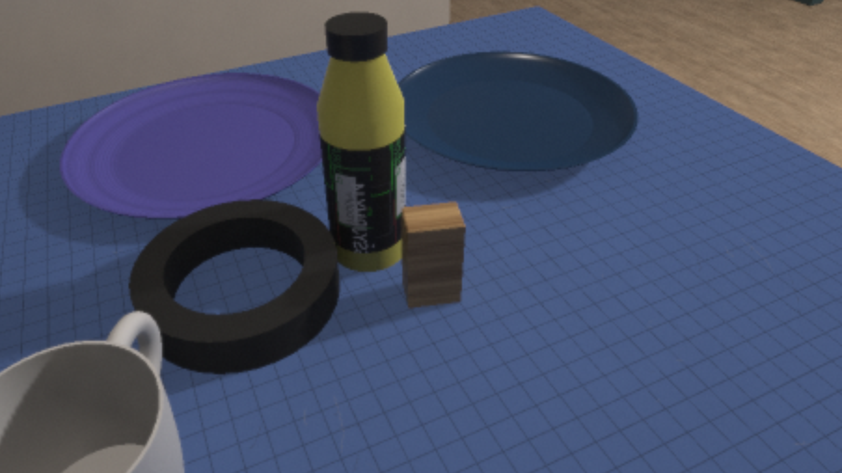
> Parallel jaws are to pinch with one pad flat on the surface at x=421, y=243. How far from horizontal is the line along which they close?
0 deg
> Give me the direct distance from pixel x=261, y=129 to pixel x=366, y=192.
19.2 centimetres
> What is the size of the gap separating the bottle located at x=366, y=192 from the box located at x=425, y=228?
1.5 centimetres
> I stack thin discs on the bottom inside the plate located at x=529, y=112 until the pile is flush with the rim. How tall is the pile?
1.3 centimetres
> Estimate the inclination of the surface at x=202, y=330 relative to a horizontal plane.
0 deg
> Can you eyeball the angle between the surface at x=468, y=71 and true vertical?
67 deg
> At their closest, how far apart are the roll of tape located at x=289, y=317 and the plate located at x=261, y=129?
0.5 centimetres
